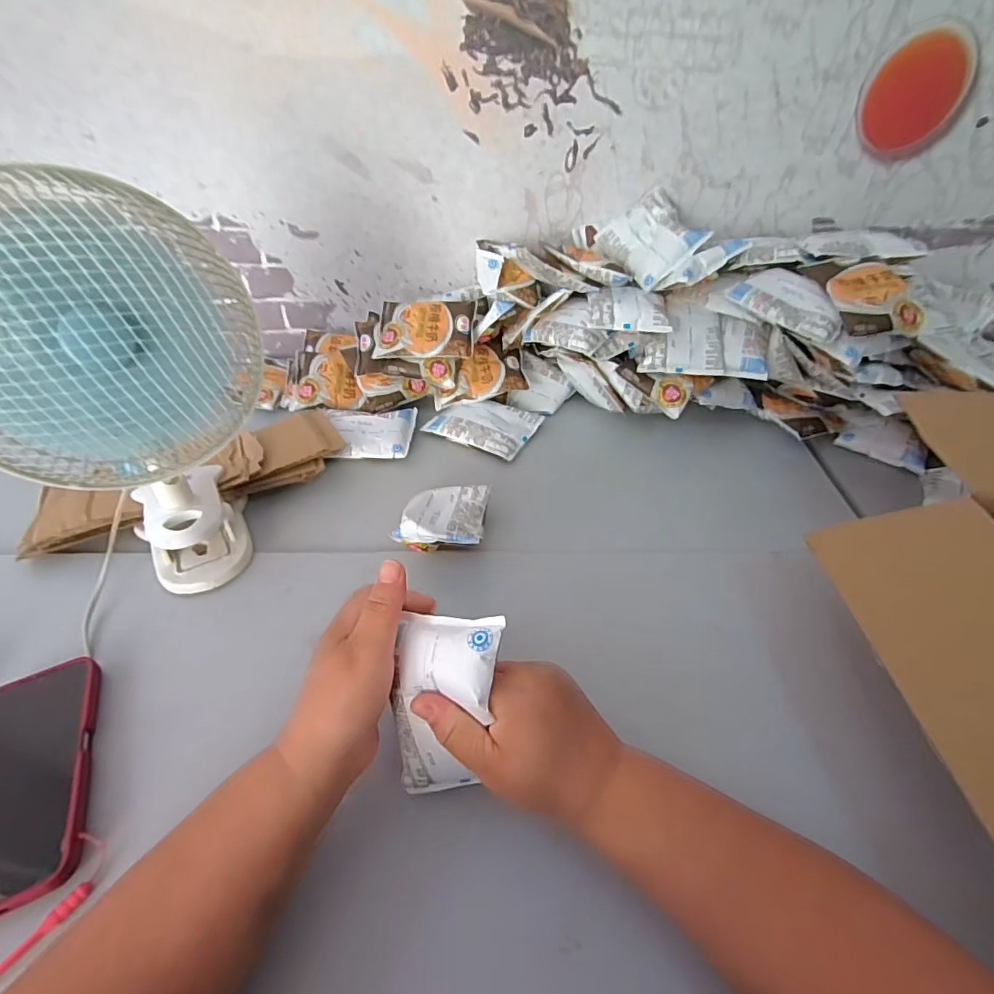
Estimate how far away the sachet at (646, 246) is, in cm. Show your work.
Endpoints: (666, 193), (608, 259)
Actual size ≈ 11.2 cm
Apparent size = √((666 - 608)² + (259 - 193)²) = 88 px
Focal length ≈ 510 px
Depth = focal length · actual size / apparent size = 510 · 11.2 / 88 = 64.9 cm
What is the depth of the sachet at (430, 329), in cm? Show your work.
Endpoints: (375, 328), (473, 328)
Actual size ≈ 13.0 cm
Apparent size = 473 - 375 = 98 px
Depth = focal length · actual size / apparent size = 510 · 13.0 / 98 = 67.7 cm
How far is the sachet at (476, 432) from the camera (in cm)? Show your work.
Endpoints: (420, 428), (544, 417)
Actual size ≈ 16.4 cm
Apparent size = √((544 - 420)² + (428 - 417)²) = 124 px
Depth = focal length · actual size / apparent size = 510 · 16.4 / 124 = 67.5 cm
